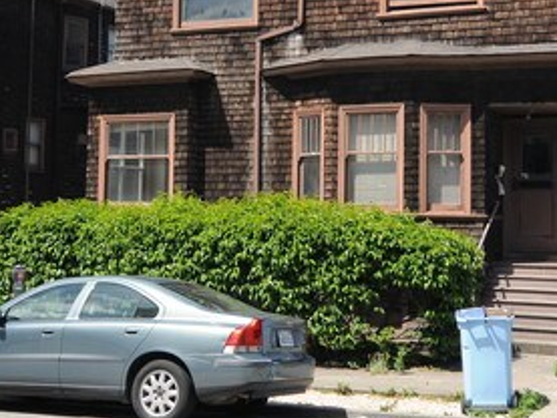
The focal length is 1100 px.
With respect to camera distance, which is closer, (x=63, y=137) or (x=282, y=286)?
(x=282, y=286)

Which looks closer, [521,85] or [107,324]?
[107,324]

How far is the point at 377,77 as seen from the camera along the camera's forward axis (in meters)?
17.0

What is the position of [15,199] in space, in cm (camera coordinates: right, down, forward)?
(-636, -23, 2655)

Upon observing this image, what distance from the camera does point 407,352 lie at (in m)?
14.6

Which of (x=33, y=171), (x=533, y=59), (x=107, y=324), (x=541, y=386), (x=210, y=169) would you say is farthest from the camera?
(x=33, y=171)

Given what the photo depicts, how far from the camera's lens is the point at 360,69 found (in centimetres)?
1698

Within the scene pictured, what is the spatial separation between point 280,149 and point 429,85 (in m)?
3.03

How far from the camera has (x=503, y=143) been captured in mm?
18201

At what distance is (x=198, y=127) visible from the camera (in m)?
19.1

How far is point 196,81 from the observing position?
1897 centimetres

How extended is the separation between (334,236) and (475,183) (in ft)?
9.78

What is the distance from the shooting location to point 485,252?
54.9 feet

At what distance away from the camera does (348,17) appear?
18016 mm

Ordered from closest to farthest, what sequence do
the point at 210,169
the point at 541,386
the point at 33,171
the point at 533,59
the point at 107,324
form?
1. the point at 107,324
2. the point at 541,386
3. the point at 533,59
4. the point at 210,169
5. the point at 33,171

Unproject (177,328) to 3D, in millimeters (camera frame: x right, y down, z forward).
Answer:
(-964, 1142, 10629)

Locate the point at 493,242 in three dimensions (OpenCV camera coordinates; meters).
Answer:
(3.36, 0.51, 17.19)

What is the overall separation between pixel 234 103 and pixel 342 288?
5440mm

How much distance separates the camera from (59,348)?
11123 millimetres

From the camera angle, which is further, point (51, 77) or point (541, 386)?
point (51, 77)

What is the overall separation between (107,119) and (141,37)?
5.46 ft

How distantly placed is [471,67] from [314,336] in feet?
16.0

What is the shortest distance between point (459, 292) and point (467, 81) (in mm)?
3676
